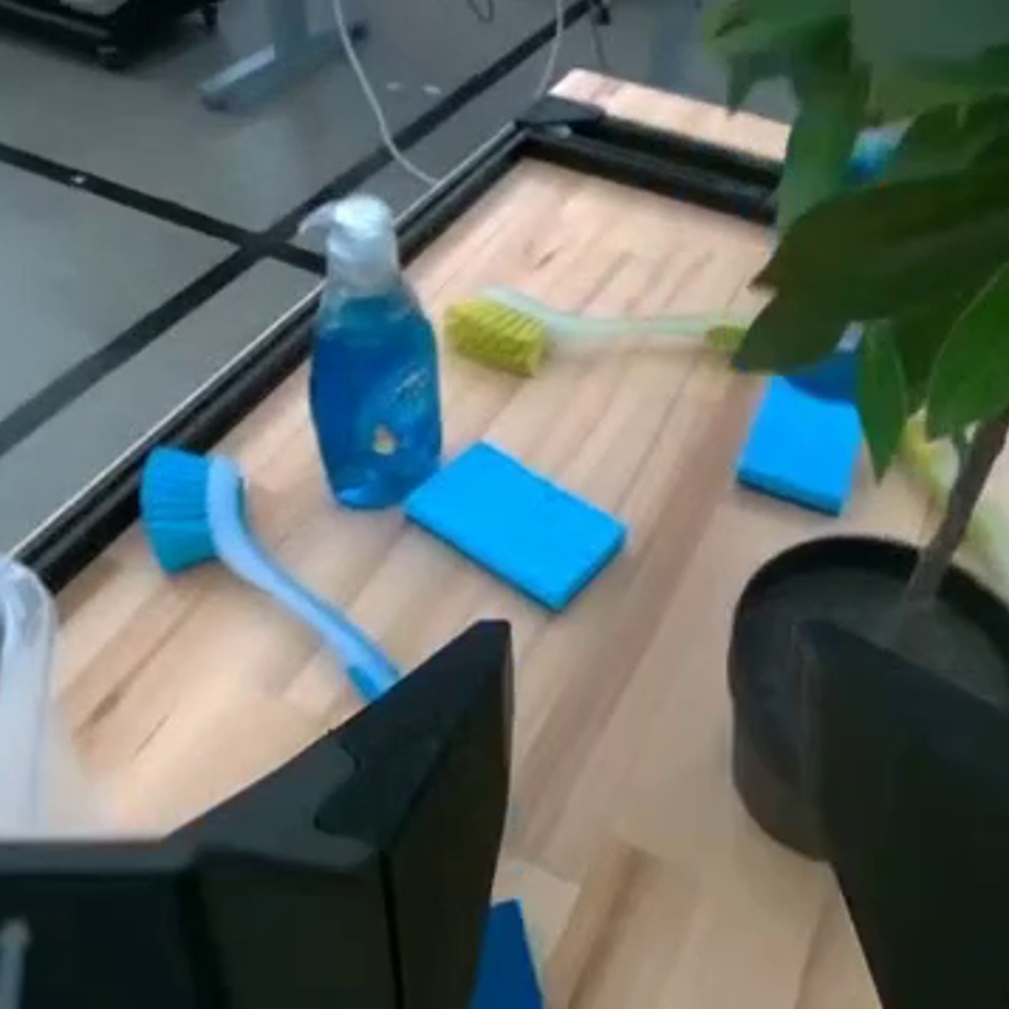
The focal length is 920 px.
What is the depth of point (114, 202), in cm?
223.6
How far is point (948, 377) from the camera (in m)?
0.15
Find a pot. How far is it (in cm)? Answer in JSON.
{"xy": [835, 580], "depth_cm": 38.4}
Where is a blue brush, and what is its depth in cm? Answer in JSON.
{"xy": [193, 496], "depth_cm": 46.1}
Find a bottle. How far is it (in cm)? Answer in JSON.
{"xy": [377, 399], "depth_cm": 45.3}
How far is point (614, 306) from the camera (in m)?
0.64
